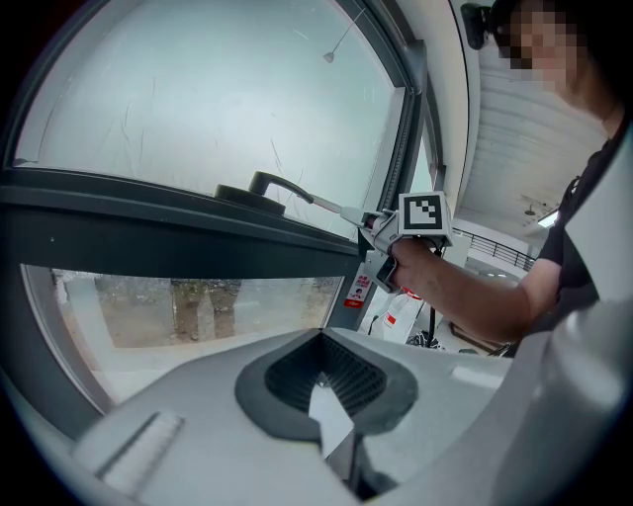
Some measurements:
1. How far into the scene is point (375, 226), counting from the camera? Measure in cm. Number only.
24
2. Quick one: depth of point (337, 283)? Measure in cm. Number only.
62
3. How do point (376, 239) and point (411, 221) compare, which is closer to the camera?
point (411, 221)
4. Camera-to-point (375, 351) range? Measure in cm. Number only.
7
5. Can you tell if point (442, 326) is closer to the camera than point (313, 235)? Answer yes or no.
No.
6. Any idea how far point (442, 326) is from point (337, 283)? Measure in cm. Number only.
320
